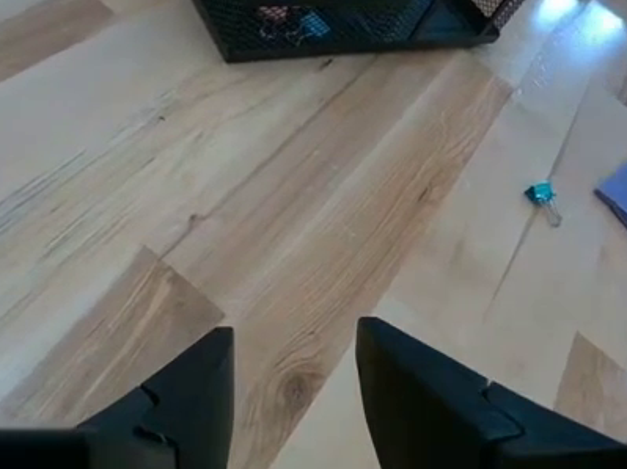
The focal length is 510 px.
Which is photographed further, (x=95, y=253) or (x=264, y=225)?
(x=264, y=225)

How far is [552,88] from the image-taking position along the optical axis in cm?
37.2

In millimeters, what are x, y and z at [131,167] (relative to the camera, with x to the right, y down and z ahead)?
(-74, -27, 200)

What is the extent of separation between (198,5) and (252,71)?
46mm

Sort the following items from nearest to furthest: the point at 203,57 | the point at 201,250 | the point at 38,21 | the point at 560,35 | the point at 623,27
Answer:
the point at 201,250 < the point at 38,21 < the point at 203,57 < the point at 560,35 < the point at 623,27

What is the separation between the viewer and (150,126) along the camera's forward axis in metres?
0.214

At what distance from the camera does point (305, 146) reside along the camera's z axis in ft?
0.807

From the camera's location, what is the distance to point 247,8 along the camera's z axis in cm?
26.3

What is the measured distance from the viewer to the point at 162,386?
6.9 centimetres

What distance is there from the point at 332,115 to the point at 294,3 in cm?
5.9

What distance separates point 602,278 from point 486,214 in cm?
7.3

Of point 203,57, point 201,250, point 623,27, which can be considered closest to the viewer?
point 201,250

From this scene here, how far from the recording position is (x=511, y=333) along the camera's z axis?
0.239 m

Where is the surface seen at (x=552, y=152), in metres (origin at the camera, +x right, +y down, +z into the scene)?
(0.144, -0.049, 0.329)

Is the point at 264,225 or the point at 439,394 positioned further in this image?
the point at 264,225

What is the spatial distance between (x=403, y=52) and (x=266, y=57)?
9.9 centimetres

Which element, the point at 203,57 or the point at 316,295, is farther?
the point at 203,57

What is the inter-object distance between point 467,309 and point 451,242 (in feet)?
0.115

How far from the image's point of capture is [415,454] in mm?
78

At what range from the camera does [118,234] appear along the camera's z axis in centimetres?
18.3

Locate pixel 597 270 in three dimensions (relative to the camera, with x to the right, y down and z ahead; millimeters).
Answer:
(150, 20, 287)

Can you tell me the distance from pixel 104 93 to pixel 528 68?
292 mm

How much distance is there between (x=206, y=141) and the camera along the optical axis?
223mm
